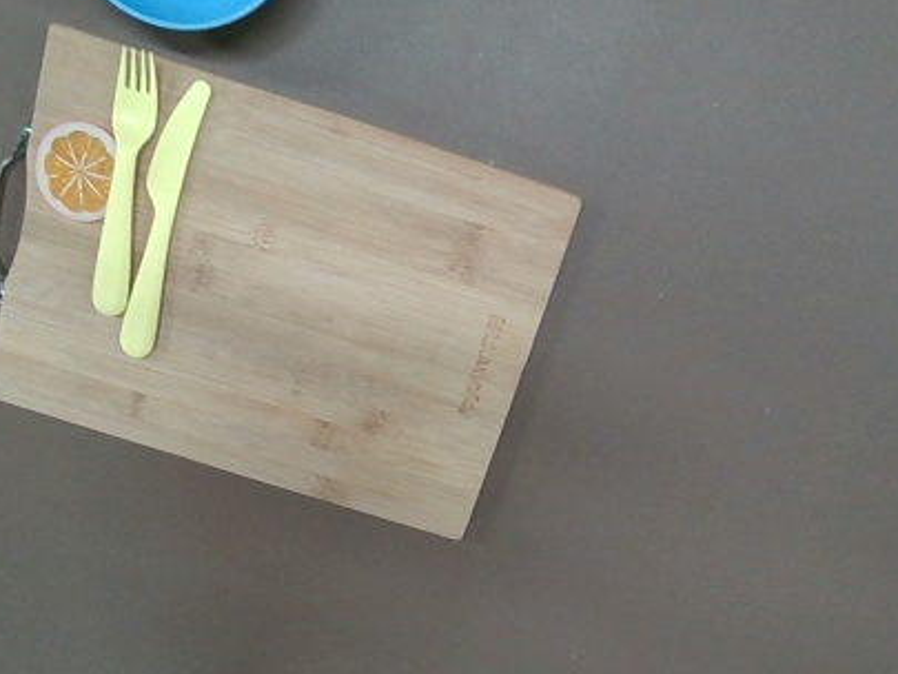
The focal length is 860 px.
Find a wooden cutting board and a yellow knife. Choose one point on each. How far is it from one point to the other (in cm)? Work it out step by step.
Wooden cutting board: pixel (364, 273), depth ≈ 53.6 cm
Yellow knife: pixel (176, 140), depth ≈ 51.1 cm
Gap across the image ≈ 13.4 cm
Depth gap = 53.6 - 51.1 = 2.5 cm
Distance = sqrt(gap across the image^2 + depth gap^2) = sqrt(13.4^2 + 2.5^2) = 13.6 cm
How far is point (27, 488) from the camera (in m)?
0.59
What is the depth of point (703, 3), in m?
0.50
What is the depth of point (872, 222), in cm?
53.2
